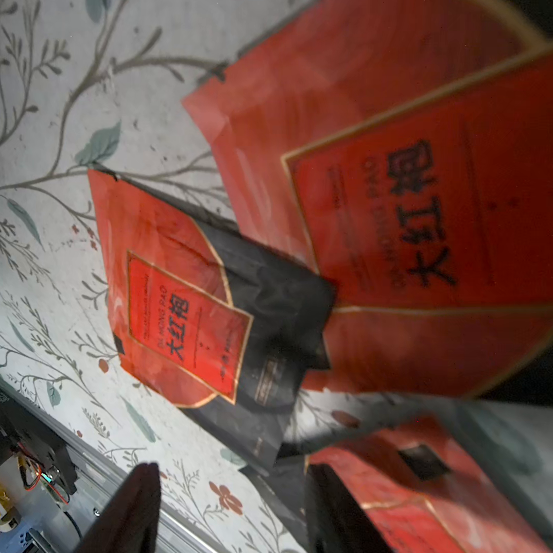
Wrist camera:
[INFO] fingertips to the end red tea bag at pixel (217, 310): 4.5 centimetres.
